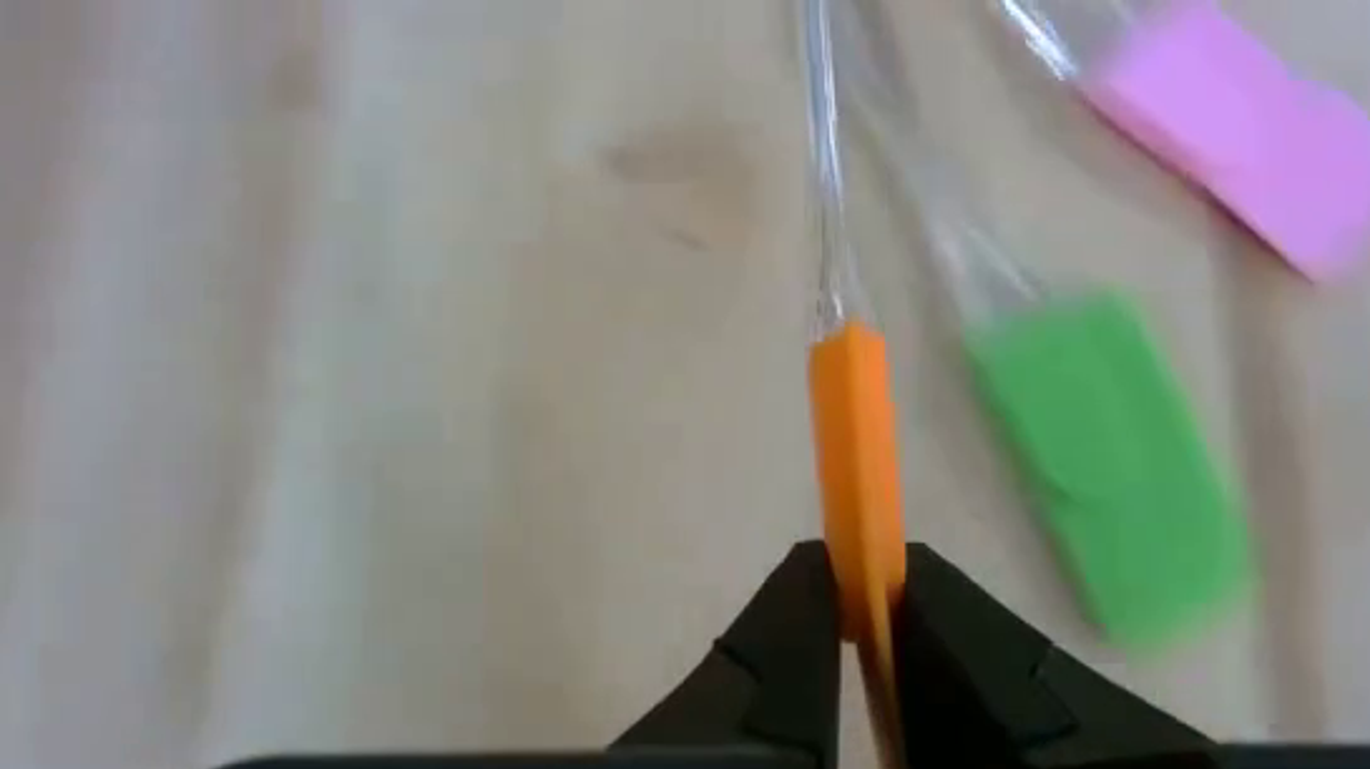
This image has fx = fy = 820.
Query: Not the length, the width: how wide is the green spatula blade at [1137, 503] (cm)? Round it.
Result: Measured across, the green spatula blade at [1137, 503] comes to 3 cm.
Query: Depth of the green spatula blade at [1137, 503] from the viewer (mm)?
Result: The estimated depth of the green spatula blade at [1137, 503] from the camera is 143 mm.
